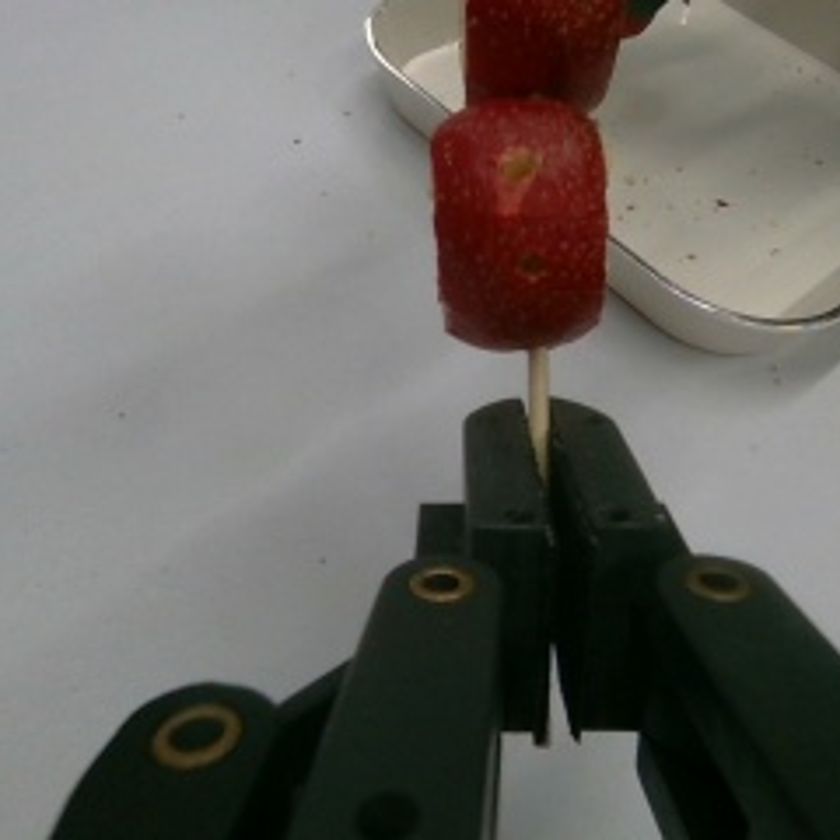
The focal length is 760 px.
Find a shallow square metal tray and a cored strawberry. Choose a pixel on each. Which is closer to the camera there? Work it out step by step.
Shallow square metal tray: at (820, 148), depth ≈ 22.2 cm
Cored strawberry: at (516, 148), depth ≈ 7.4 cm
Depths: 7.4 < 22.2
Closer: cored strawberry
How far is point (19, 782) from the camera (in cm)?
11.4
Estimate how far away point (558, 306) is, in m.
0.08
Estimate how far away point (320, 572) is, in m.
0.14
